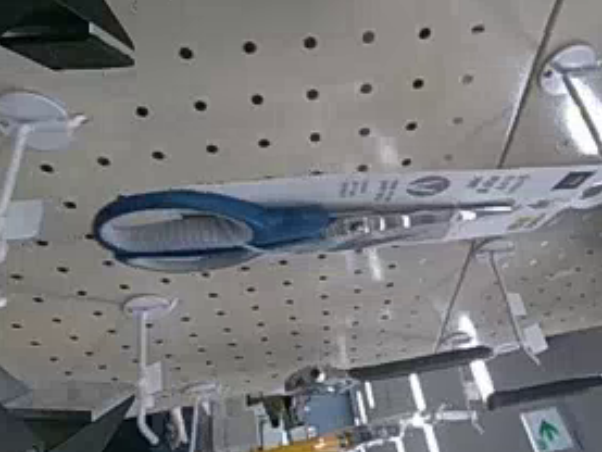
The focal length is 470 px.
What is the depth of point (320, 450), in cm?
44.7
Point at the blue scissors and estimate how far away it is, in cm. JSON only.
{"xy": [183, 229], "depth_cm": 18.5}
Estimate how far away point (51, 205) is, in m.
0.268
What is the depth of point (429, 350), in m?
0.558
